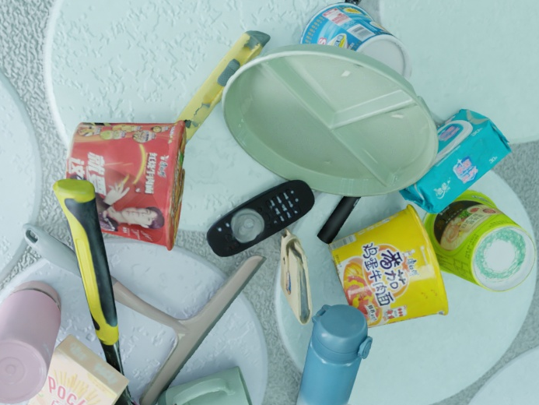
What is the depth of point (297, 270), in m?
0.809
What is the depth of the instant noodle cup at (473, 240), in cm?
85.6
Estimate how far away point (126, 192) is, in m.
0.694
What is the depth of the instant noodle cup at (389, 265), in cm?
84.2
